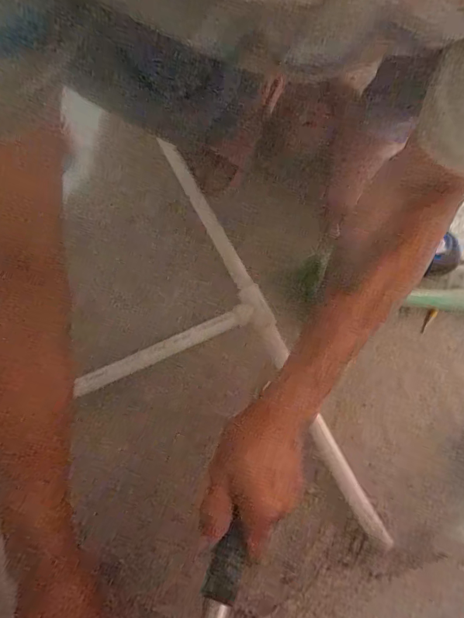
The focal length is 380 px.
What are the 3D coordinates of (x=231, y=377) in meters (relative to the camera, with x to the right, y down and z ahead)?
(-0.001, 0.082, 0.459)

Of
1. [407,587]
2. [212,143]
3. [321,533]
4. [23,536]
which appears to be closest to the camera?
[407,587]

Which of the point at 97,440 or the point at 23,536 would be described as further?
the point at 97,440

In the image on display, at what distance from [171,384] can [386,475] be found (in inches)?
10.51

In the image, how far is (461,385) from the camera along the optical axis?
0.469 meters

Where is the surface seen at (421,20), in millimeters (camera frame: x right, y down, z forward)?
(112, -171, 227)

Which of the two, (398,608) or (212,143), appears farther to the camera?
(212,143)

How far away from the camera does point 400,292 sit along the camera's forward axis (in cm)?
31.3

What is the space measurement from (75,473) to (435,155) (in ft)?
1.435

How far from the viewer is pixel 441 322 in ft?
1.628

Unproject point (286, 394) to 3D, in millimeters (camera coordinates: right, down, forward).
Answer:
(45, 71, 316)

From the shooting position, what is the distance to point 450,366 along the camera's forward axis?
0.478 m

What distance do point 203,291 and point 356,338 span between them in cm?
24.4

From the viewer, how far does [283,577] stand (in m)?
0.398

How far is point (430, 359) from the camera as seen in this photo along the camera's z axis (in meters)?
0.483

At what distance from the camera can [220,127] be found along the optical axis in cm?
53.7

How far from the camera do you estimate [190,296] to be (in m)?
0.507

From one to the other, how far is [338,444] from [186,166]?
1.349ft

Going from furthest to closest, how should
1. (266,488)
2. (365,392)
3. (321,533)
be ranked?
(365,392) > (321,533) > (266,488)

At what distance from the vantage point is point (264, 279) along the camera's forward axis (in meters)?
0.510

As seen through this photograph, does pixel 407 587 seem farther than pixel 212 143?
No

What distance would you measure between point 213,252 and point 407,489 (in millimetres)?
368

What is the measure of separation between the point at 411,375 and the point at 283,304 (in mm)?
183
